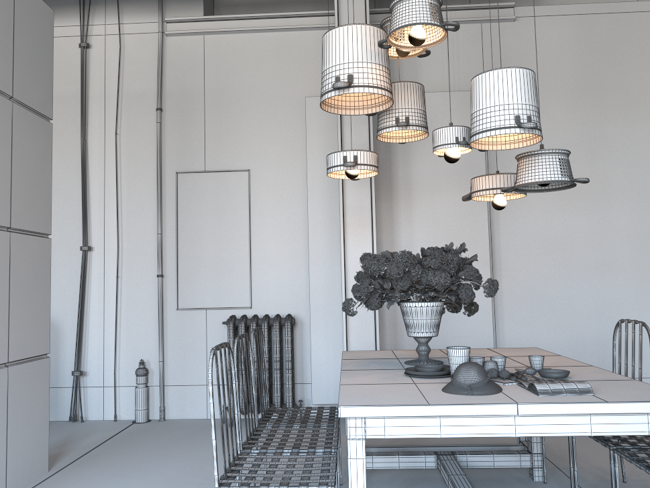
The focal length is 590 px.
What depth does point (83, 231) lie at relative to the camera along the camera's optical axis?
5718 millimetres

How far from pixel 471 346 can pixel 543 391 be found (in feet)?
10.7

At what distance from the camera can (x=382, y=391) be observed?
2347 millimetres

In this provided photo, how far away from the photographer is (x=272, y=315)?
222 inches

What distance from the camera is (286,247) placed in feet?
18.6

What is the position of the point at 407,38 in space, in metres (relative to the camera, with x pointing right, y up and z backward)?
(0.42, 1.05, -3.03)

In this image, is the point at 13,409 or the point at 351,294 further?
the point at 351,294

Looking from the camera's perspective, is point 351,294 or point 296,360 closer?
point 351,294

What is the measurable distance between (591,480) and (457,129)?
2310 mm

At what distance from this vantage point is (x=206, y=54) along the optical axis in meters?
5.85

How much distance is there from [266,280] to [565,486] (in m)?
3.11

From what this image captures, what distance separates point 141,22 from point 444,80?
10.0 feet

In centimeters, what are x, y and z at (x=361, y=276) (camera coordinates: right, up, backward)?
(20, -18, -326)

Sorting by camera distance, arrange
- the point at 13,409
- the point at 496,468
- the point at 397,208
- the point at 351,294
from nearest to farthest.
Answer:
the point at 13,409 → the point at 496,468 → the point at 351,294 → the point at 397,208

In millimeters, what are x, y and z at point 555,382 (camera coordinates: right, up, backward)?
(862, -520, -2239)

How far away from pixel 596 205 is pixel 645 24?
1811mm

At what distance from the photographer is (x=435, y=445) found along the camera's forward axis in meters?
4.14

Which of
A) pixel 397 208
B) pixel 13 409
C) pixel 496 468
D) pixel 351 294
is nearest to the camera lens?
pixel 13 409

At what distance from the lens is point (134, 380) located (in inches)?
222

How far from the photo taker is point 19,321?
3725mm

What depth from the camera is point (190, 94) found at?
19.1 ft

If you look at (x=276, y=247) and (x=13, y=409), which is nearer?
(x=13, y=409)

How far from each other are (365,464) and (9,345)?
2.56 m
